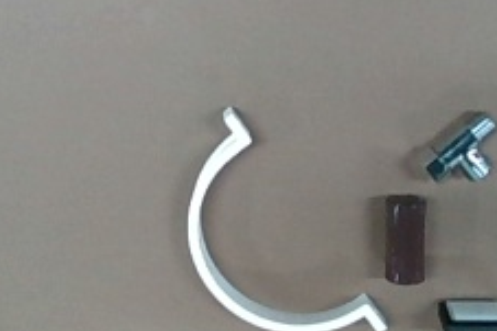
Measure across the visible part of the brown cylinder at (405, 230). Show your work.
Actual span ≈ 6.4 cm
Opposite edges: (405, 196), (405, 283)
Span in pixels = 283 − 196 = 87 px
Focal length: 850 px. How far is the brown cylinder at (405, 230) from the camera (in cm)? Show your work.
Distance = focal length × actual span ÷ span in pixels = 850 × 6.4 ÷ 87 = 62.5 cm
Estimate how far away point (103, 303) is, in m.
0.654
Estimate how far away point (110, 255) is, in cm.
64.7
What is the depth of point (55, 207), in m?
0.643
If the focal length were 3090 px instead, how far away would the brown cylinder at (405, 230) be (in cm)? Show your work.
Distance = focal length × actual span ÷ span in pixels = 3090 × 6.4 ÷ 87 = 227.3 cm
